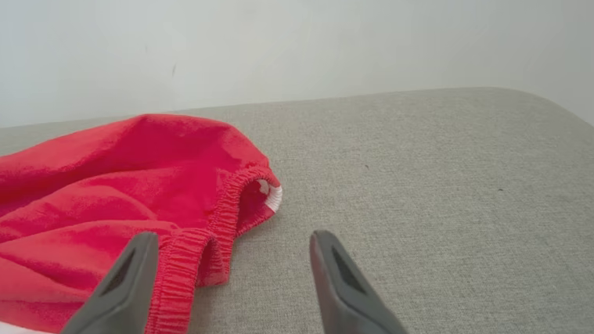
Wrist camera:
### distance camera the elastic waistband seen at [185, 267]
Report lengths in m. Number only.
0.158

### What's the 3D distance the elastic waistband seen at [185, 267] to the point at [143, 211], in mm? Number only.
64

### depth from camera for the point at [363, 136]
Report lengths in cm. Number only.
35.2

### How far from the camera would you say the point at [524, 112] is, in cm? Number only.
41.2

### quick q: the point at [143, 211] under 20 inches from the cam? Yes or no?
Yes

